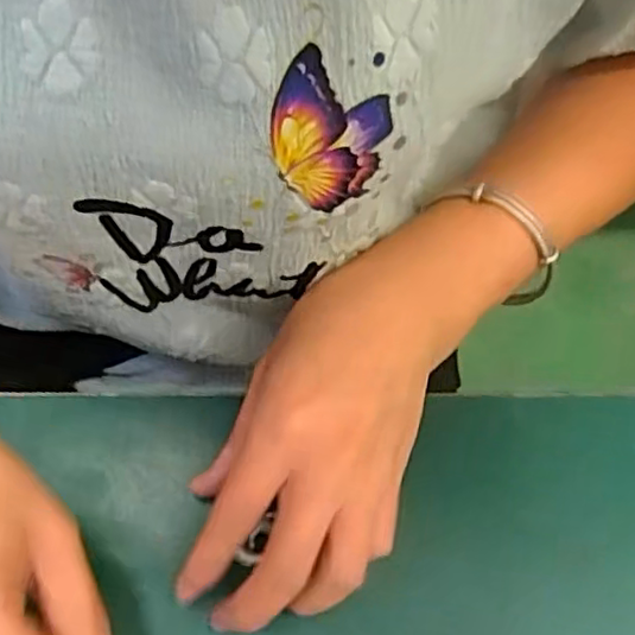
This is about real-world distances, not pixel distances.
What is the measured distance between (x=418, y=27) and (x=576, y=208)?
0.15 metres

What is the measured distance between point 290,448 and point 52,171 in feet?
0.38

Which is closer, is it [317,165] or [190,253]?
[317,165]

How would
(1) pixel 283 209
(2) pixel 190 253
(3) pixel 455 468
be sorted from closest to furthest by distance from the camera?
(1) pixel 283 209 → (2) pixel 190 253 → (3) pixel 455 468

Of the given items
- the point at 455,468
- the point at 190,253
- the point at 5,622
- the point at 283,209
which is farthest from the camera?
the point at 455,468

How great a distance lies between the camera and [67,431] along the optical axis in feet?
1.03

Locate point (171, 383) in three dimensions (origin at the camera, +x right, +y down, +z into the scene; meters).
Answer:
(-0.083, 0.038, 0.422)

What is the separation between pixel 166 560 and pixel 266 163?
16.3 cm

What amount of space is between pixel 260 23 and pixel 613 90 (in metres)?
0.18

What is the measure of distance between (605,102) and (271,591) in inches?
9.38

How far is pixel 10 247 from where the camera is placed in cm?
25.8

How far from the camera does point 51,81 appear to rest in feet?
0.68

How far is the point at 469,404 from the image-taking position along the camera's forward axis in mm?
317

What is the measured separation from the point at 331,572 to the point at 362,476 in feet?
0.11

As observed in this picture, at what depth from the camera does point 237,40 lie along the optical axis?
0.20 metres

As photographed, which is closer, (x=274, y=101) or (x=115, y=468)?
(x=274, y=101)

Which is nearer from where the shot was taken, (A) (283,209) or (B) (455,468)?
(A) (283,209)

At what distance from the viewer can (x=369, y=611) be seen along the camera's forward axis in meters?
0.28

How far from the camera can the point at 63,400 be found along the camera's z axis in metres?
0.32

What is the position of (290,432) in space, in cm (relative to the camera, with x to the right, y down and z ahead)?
(-0.9, 3.9, 25.5)

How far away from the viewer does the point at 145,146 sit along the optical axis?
222mm

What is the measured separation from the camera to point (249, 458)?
257 millimetres

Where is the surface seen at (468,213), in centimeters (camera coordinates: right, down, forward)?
(6.1, -4.2, 31.0)
